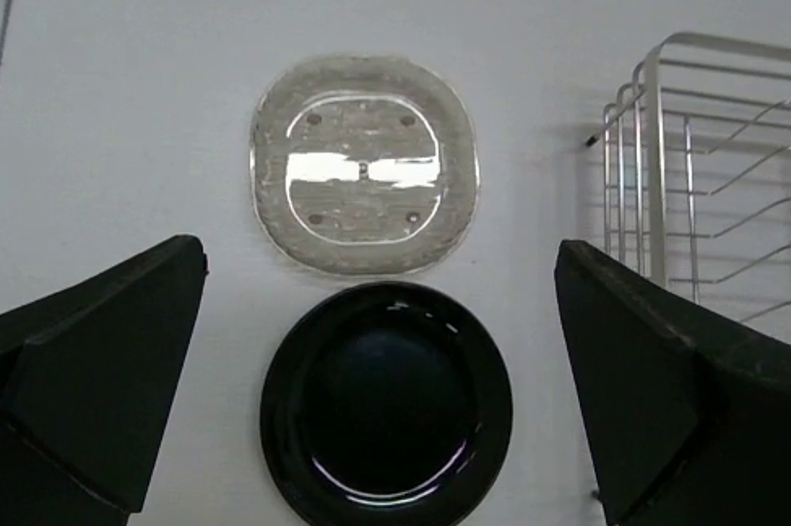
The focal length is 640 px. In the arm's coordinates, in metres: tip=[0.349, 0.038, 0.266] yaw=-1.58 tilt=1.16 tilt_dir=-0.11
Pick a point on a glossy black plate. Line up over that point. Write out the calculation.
Glossy black plate: at (387, 403)
Spot straight below the gripper: (301, 313)
Gap right in the picture ≈ 0.053 m
Gap up in the picture ≈ -0.052 m
Picture right, in the arm's axes = (cos(yaw), sin(yaw)) = (cos(-1.58), sin(-1.58)) = (-0.009, -1.000)
Picture up, in the arm's axes = (-sin(yaw), cos(yaw)) = (1.000, -0.009)
Move = gap right × picture right + gap up × picture up = 0.053 × (-0.009, -1.000) + (-0.052) × (1.000, -0.009) = (-0.052, -0.053) m
New position = tip + move = (0.349, 0.038) + (-0.052, -0.053) = (0.297, -0.015) m
Length of the move = √((-0.052)² + (-0.053)²) = 0.074 m
Lined up before moving (within 0.02 m)? 0.074 ≥ 0.02, so no
